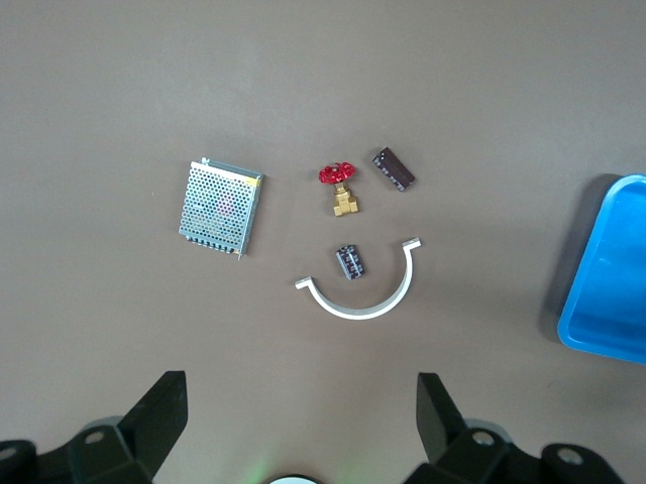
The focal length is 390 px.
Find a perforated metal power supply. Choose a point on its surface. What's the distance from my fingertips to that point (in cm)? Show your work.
Where the fingertips would meet: pixel (301, 394), depth ≈ 16.4 cm
Perforated metal power supply: pixel (223, 192), depth ≈ 56.7 cm
Forward = object depth − fingertip depth = 56.7 − 16.4 = 40.3 cm
Right of the fingertips ≈ -13.8 cm
Down from the fingertips ≈ -14.1 cm
Total distance = √(forward² + right² + down²) = √(40.3² + (-13.8)² + (-14.1)²) = 44.9 cm
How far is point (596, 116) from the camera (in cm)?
53.8
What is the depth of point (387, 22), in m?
0.533
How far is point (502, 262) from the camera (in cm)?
59.2
